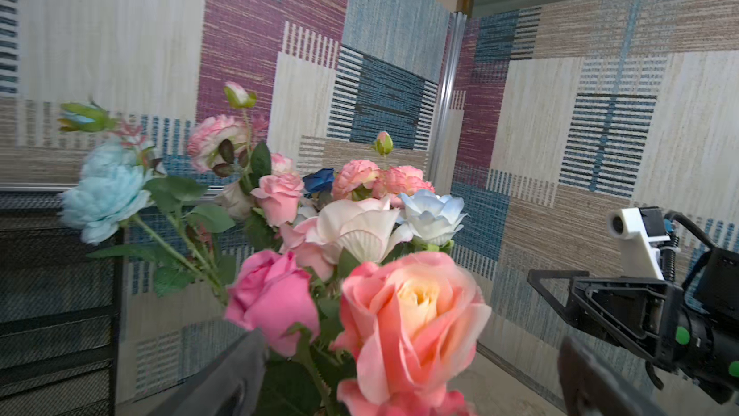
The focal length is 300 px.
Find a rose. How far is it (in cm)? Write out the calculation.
Location: (272, 303)
Opposite edges: (238, 273), (318, 325)
Size in pixels = √((318 - 238)² + (325 - 273)²) = 95 px
Real size ≈ 5.5 cm
Distance = focal length · real size / size in pixels = 300 · 5.5 / 95 = 17.4 cm
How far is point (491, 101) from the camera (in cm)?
91.4
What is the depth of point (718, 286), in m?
0.307
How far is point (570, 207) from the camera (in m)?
0.760
